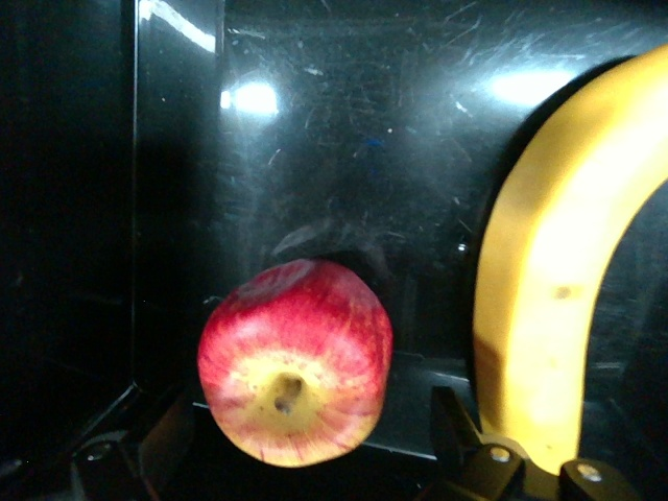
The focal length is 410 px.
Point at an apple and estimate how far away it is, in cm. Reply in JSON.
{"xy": [295, 352], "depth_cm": 12.3}
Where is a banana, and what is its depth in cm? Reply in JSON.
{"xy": [586, 174], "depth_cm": 12.2}
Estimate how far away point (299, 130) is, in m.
0.17
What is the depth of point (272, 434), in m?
0.13
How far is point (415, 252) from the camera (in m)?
0.18
